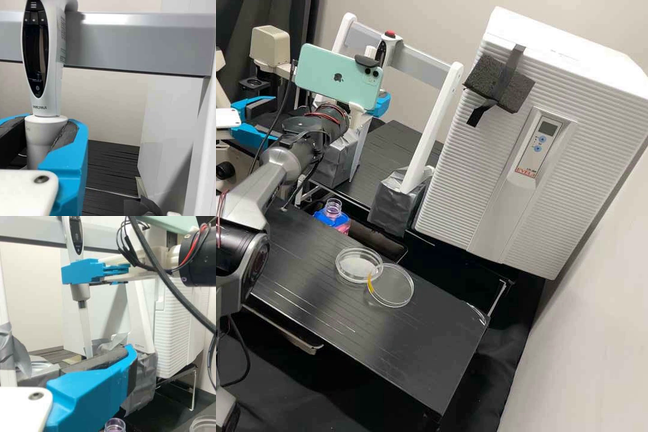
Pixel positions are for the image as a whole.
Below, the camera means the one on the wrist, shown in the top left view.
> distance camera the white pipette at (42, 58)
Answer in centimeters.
11.5 cm
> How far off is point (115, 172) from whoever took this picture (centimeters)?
56.2 cm
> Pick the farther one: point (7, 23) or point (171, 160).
point (171, 160)
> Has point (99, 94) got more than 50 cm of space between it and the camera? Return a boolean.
true
